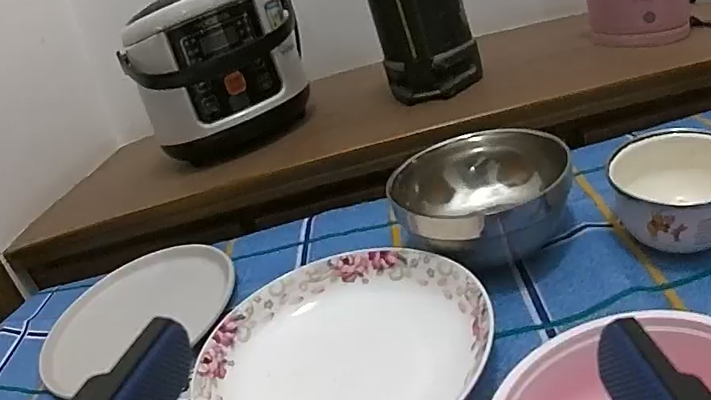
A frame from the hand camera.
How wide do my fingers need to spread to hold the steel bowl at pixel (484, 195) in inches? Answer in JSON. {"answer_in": 4.5}
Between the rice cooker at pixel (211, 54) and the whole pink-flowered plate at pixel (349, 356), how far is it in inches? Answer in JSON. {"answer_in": 14.7}
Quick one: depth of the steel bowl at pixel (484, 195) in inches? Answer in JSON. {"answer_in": 14.3}
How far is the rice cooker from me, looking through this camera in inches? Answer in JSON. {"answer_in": 19.9}
